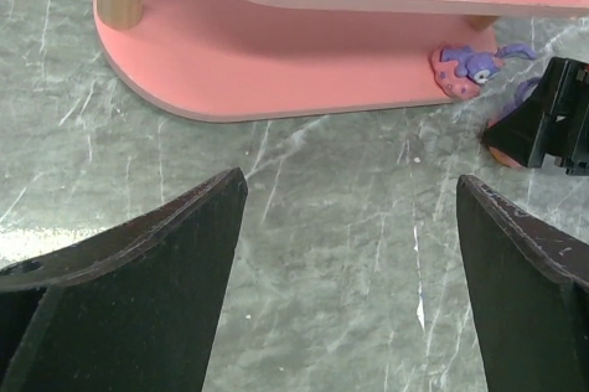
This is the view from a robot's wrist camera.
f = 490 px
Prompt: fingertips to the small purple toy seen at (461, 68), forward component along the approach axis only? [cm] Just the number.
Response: 24.7

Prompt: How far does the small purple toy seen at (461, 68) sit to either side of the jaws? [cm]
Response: 9.0 right

